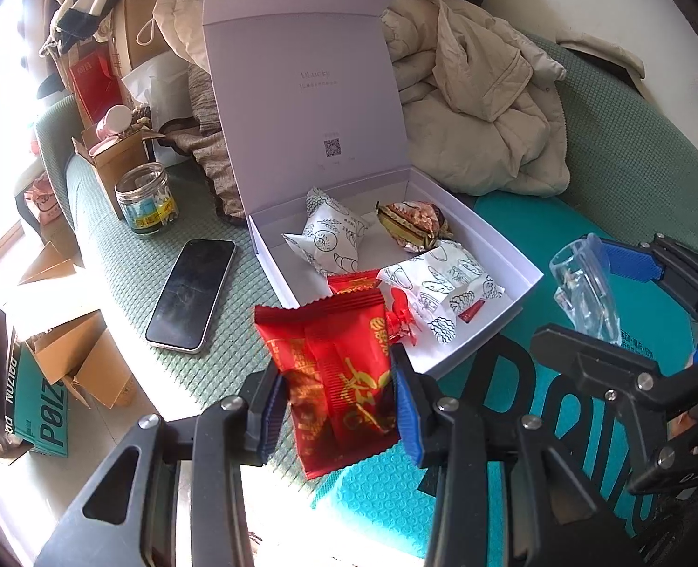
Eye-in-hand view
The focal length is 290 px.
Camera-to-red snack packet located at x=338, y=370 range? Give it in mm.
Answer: 99
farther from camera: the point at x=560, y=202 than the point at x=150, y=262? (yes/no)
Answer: yes
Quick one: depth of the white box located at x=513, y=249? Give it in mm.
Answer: 268
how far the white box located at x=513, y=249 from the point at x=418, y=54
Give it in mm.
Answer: 347
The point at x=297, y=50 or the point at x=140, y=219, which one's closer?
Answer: point at x=297, y=50
